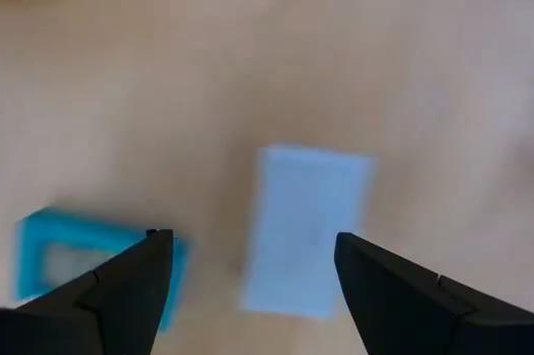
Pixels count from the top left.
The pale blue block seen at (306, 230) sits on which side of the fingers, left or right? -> right
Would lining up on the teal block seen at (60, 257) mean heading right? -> no
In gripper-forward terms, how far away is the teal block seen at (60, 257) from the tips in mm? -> 23 millimeters
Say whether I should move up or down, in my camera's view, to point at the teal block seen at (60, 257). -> down
